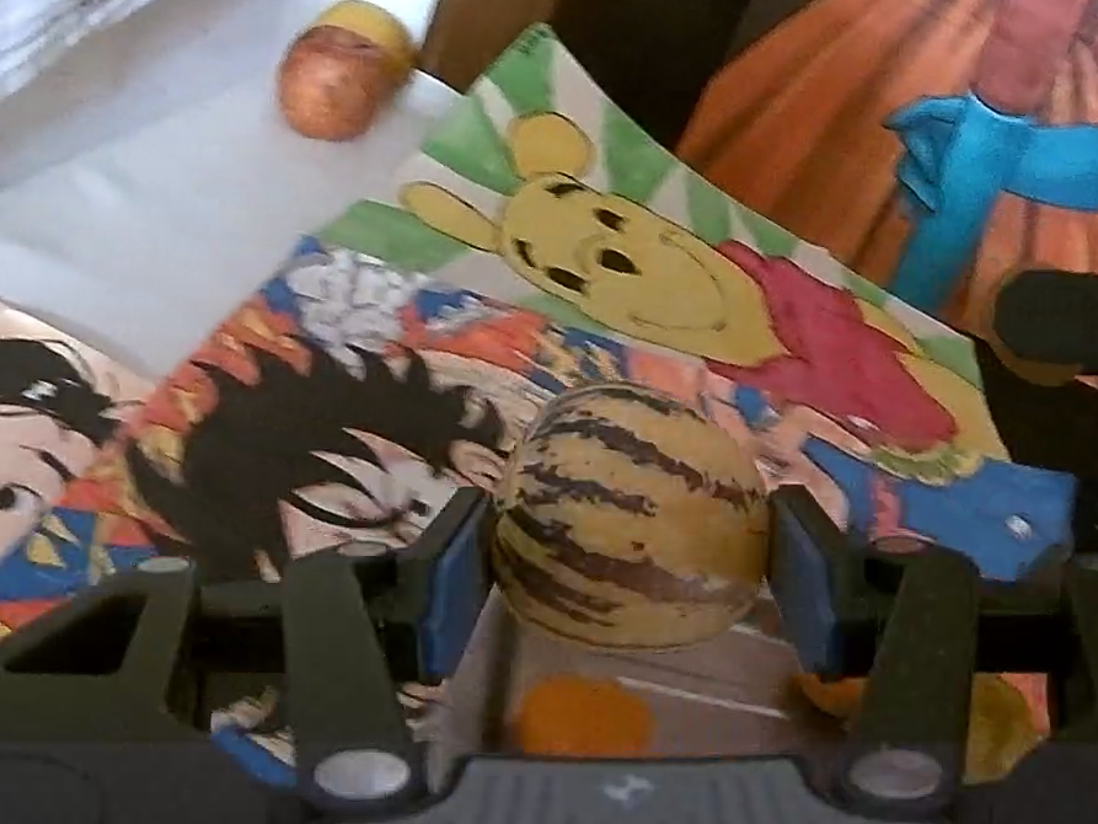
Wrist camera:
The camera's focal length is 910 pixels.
the white sheet seen at (129, 221) to the orange dress seen at (1051, 48) dist:
29.1 in.
width of the striped melon seen at (632, 518):
1.6 in.
closer one (the orange dress seen at (1051, 48), the striped melon seen at (632, 518)):
The striped melon.
